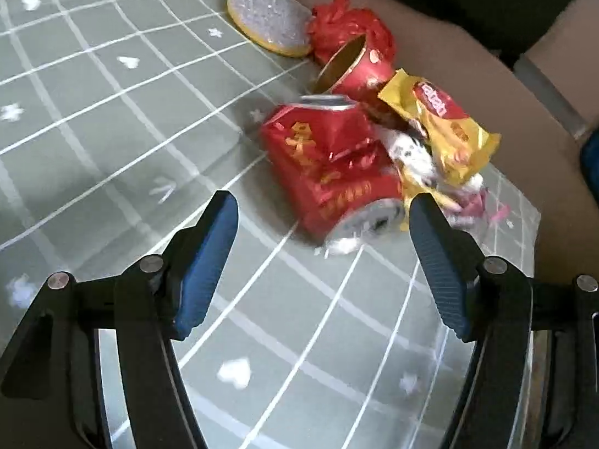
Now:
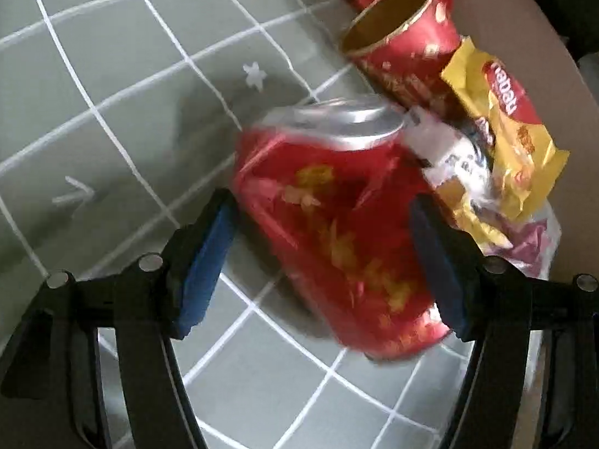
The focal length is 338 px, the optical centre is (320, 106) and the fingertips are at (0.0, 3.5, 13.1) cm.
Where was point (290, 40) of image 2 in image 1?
[277, 93]
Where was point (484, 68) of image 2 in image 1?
[414, 87]
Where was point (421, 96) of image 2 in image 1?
[373, 116]
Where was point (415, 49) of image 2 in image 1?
[360, 84]
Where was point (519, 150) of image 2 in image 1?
[454, 139]
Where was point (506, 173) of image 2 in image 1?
[443, 155]
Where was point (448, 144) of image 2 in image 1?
[393, 140]
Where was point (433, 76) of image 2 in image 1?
[377, 100]
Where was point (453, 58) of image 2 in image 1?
[388, 84]
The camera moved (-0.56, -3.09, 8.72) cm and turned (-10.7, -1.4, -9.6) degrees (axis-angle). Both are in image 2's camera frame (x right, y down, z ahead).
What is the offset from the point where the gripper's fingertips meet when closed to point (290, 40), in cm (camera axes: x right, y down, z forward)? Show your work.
Match in image 1: (277, 93)
Lens distortion: too large to triangulate
Depth ≈ 18.8 cm
Right of the camera = (x - centre x) * depth / focal length = (290 - 320) * 18.8 / 338 = -1.7 cm
Down from the camera = (y - centre y) * depth / focal length = (40 - 106) * 18.8 / 338 = -3.7 cm
Offset = (right, down, depth) - fingertips = (-1.7, -3.7, 18.8) - (0.0, 3.5, 13.1) = (-1.7, -7.2, 5.7) cm
Is that point where the fingertips would close? no
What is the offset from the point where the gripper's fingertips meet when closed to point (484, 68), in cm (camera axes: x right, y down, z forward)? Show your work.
Match in image 1: (414, 87)
Lens distortion: too large to triangulate
Depth ≈ 18.0 cm
Right of the camera ≈ 9.6 cm
Down from the camera ≈ -2.2 cm
Offset = (right, down, depth) - fingertips = (9.6, -2.2, 18.0) - (0.0, 3.5, 13.1) = (9.6, -5.7, 4.9) cm
Is that point where the fingertips would close? no
